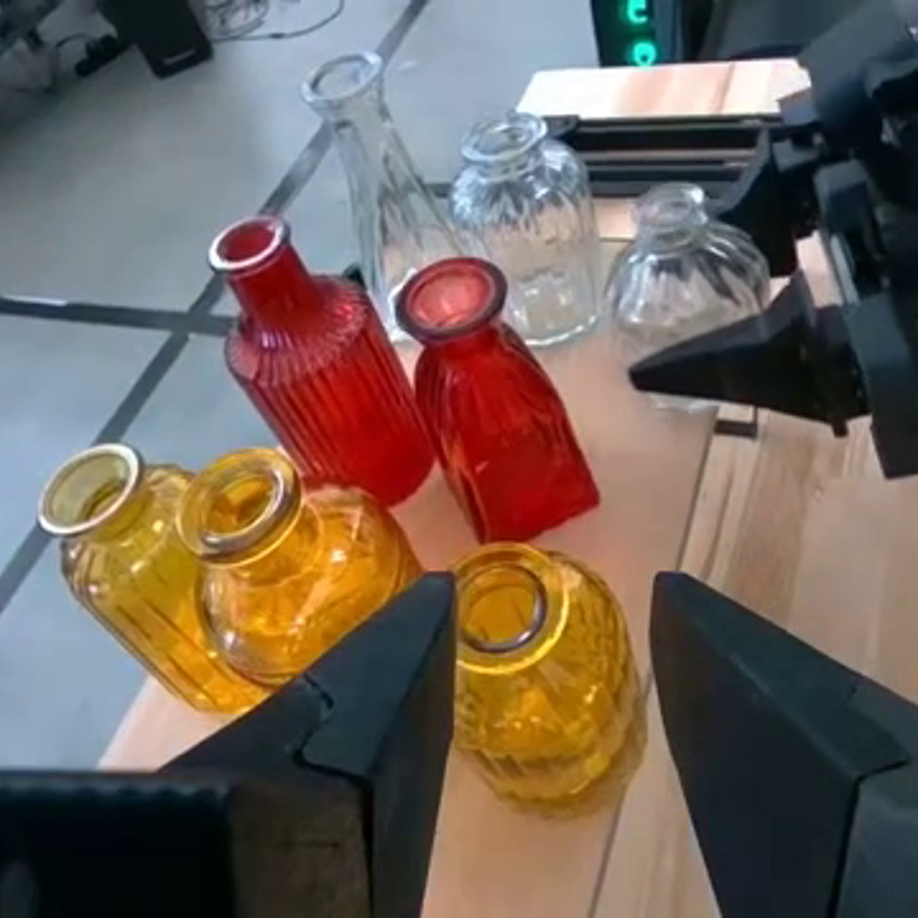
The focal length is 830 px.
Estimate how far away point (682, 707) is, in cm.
9.3
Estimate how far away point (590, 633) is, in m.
0.22
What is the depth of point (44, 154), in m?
3.21
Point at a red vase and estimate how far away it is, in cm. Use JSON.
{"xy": [488, 396], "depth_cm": 28.3}
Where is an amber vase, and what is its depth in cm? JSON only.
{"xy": [113, 495], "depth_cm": 25.5}
